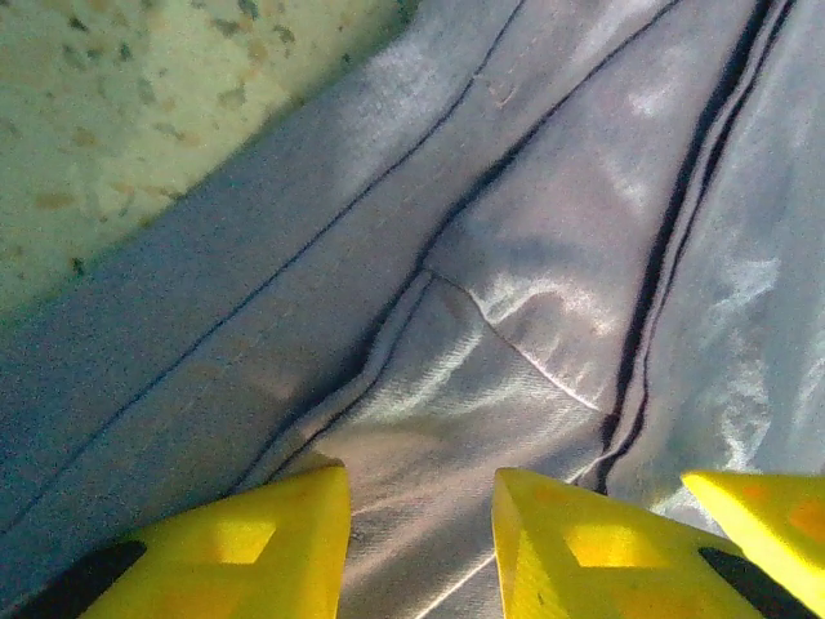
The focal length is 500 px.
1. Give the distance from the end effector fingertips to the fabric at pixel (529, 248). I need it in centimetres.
5.0
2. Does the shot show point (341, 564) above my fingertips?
no
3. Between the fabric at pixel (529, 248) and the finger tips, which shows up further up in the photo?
the fabric at pixel (529, 248)
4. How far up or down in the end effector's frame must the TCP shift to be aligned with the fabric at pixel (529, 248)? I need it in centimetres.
4.0 up
